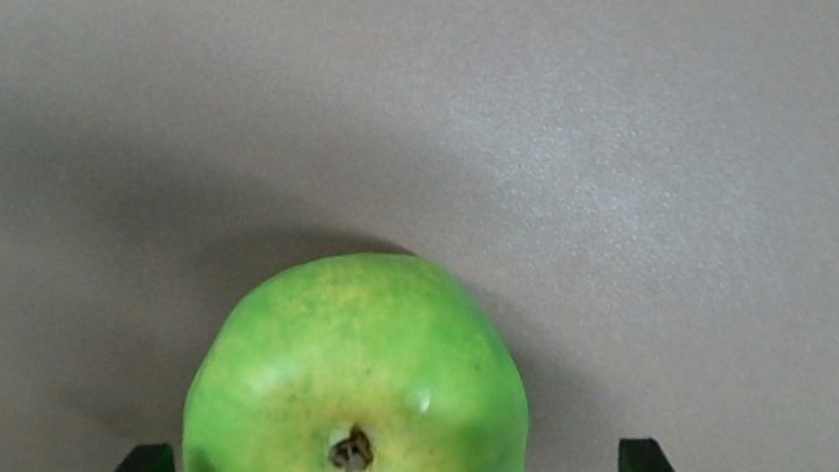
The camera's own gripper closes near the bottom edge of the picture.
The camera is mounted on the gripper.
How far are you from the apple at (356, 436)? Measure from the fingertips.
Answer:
It measures 0.024 meters.
